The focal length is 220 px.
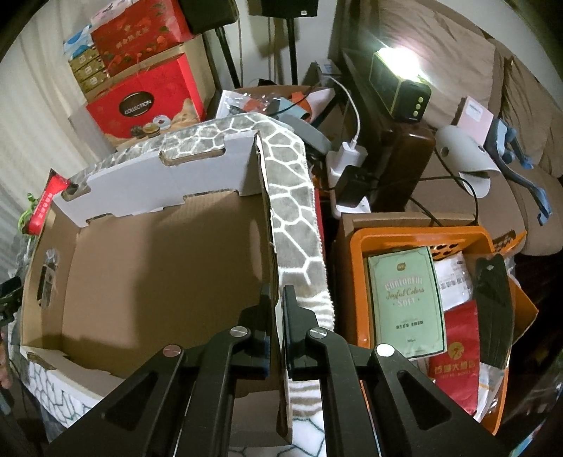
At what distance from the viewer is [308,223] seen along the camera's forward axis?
186mm

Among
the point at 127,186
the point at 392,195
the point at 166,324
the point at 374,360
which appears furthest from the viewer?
the point at 392,195

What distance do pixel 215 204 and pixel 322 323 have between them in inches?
5.33

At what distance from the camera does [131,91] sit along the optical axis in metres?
0.389

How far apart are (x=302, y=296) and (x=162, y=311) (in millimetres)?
110

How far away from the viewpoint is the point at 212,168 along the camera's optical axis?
0.162 metres

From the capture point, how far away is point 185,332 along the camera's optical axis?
13.7 centimetres

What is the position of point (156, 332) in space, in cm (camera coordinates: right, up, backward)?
(-9.4, -7.7, -13.7)

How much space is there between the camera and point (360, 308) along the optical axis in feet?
0.658

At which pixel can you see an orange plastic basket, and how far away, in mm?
(359, 288), 211 mm

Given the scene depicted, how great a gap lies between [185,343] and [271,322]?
88mm

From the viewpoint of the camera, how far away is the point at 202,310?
0.145 m

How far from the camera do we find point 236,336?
0.076 metres

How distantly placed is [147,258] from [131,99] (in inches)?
21.39

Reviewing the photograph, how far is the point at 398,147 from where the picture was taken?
28.2 cm

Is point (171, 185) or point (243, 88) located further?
point (243, 88)

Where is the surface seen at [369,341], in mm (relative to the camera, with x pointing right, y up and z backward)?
(92, -108, -183)

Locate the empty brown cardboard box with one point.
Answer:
(158,274)

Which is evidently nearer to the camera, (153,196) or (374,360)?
(374,360)
